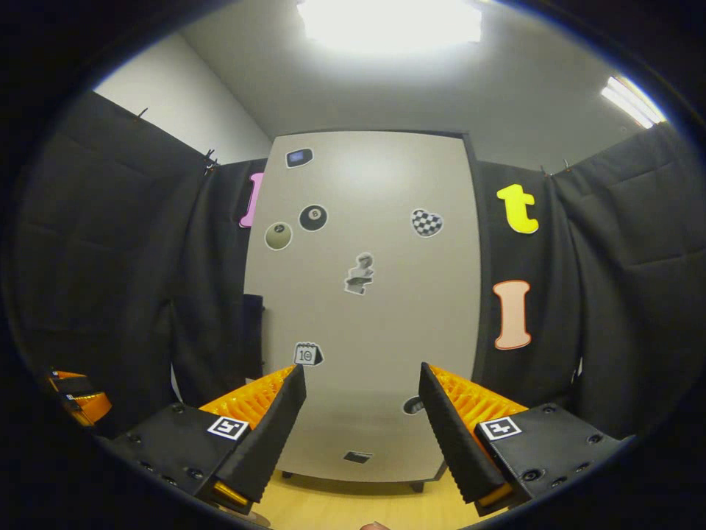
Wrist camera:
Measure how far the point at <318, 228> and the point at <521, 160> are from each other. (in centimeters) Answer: around 249.0 cm
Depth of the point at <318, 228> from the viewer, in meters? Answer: around 0.335 m
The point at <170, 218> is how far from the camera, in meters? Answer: around 0.754 m
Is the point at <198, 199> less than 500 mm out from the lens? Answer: nope
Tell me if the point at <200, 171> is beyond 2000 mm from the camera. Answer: nope
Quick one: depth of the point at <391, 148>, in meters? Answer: around 0.358 m
